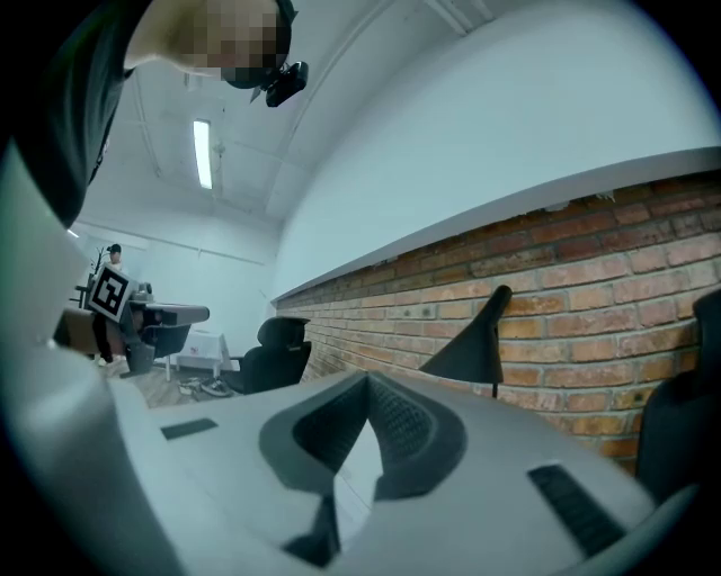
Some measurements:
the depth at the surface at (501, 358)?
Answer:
13.8in
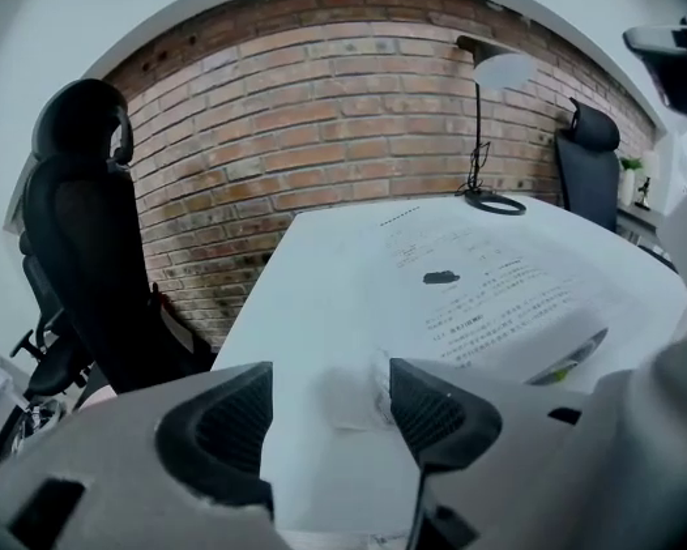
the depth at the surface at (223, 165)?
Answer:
19.0in
